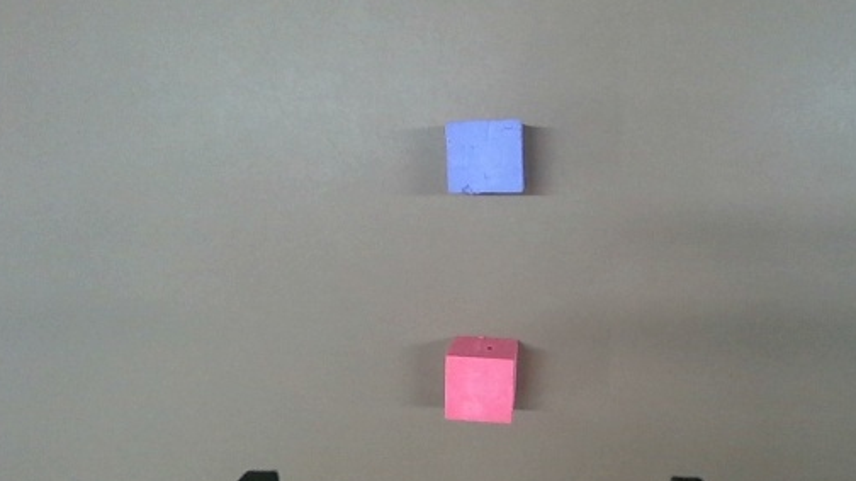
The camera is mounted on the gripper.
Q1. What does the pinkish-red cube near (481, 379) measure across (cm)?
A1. 6.4

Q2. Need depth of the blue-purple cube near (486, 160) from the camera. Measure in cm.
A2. 54.2

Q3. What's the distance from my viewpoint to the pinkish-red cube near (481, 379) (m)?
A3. 0.574

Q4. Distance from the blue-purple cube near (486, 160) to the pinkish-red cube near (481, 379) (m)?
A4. 0.188

